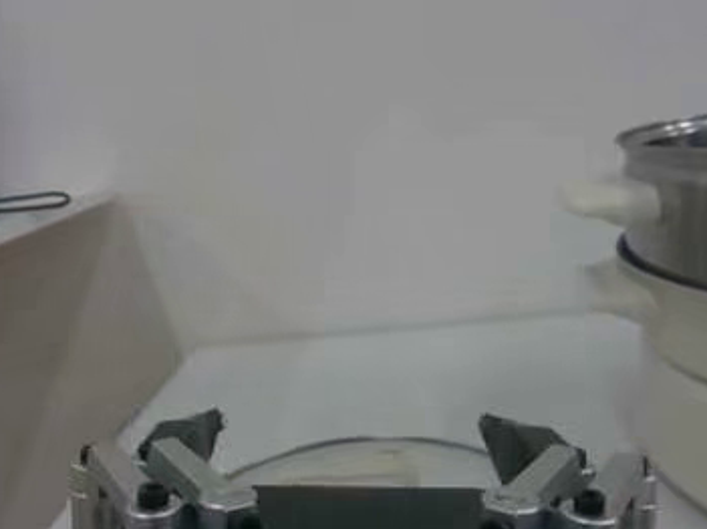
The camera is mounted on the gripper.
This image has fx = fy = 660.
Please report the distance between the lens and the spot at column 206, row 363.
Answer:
73.5 cm
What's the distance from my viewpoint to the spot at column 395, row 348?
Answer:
70.1 cm
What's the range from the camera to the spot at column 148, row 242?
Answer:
78.0 cm
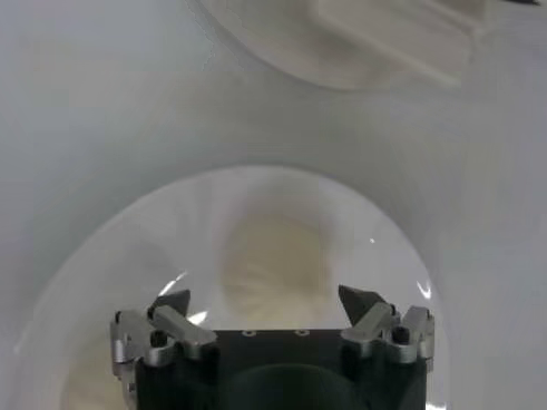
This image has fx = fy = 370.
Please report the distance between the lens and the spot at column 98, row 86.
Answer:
23.4 cm
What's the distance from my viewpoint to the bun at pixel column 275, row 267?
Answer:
26.6 cm
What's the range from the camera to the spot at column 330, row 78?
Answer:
29.2 cm
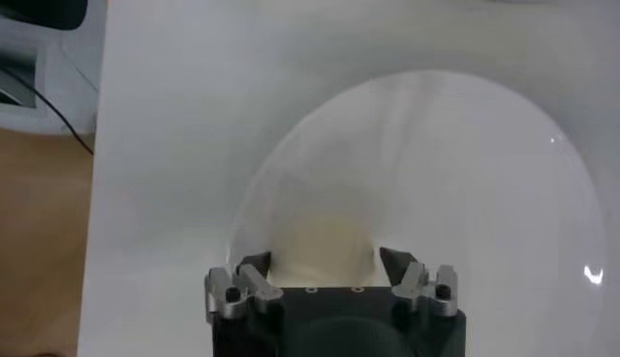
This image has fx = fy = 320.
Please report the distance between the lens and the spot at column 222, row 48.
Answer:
22.7 cm
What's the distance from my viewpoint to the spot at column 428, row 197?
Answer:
25.5 cm
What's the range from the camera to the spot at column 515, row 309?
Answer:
27.5 cm
